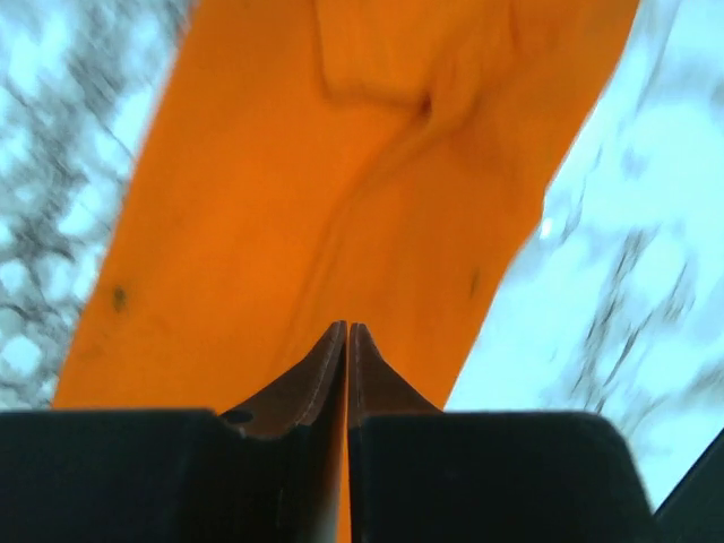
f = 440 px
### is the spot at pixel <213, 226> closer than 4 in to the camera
no

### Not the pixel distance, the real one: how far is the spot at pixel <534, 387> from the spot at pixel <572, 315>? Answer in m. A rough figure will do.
0.05

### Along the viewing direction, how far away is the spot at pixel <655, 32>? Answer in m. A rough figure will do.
0.22

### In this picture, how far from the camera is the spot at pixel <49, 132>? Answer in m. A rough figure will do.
0.22

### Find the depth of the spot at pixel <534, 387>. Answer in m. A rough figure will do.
0.25

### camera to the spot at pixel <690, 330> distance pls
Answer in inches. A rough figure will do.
10

